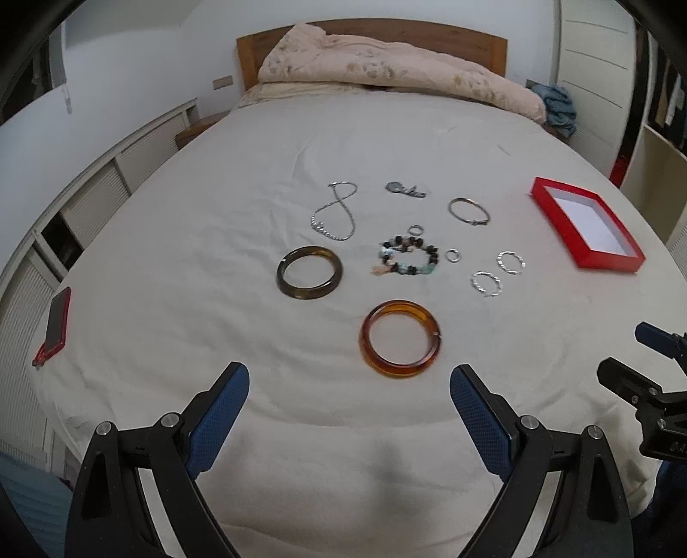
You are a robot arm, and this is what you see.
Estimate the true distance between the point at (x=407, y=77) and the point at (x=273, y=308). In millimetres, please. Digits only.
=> 1324
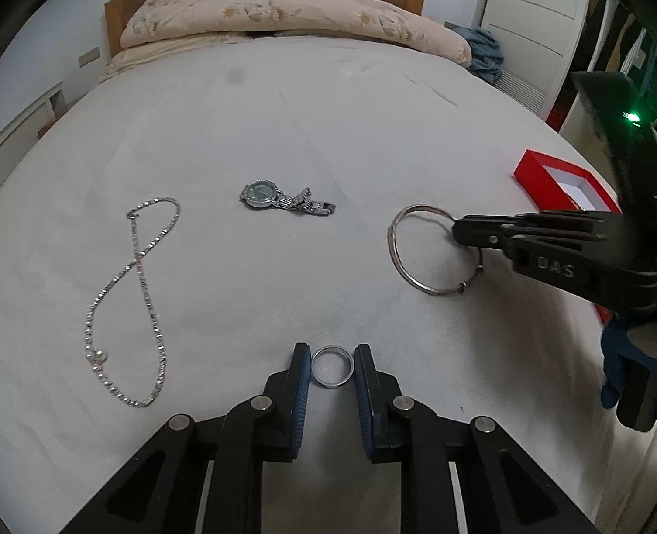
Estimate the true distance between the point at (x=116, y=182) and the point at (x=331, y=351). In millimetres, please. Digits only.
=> 265
